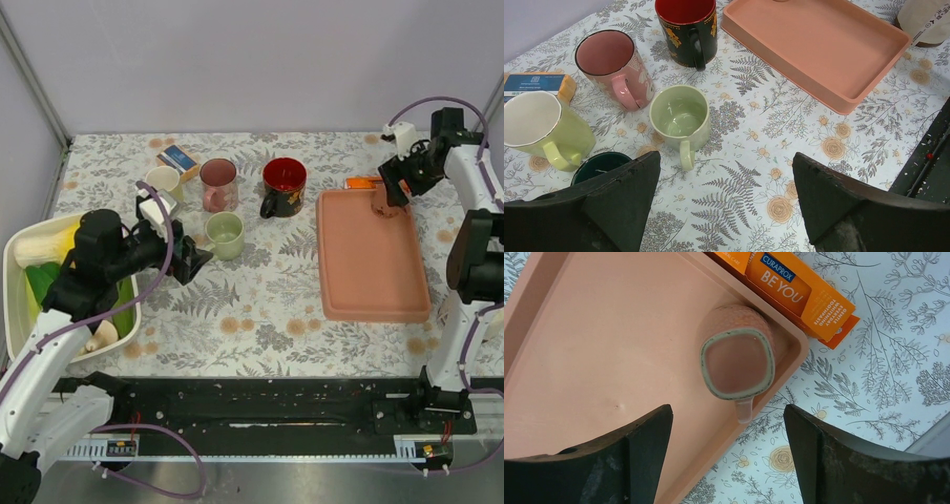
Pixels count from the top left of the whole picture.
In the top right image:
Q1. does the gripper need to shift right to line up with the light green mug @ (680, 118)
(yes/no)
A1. no

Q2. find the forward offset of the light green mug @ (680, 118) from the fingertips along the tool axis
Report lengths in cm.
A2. 19.8 cm

